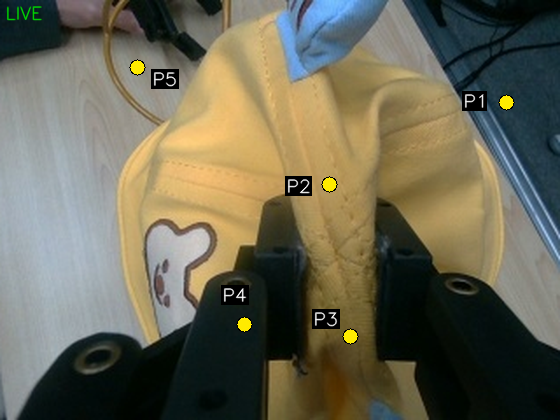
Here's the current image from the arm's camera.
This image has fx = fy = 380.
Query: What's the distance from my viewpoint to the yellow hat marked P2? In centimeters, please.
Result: 8.9
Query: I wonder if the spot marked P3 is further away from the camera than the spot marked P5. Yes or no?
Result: no
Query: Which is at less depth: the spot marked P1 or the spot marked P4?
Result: spot marked P4
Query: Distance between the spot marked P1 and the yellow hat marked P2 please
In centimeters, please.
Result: 153.4
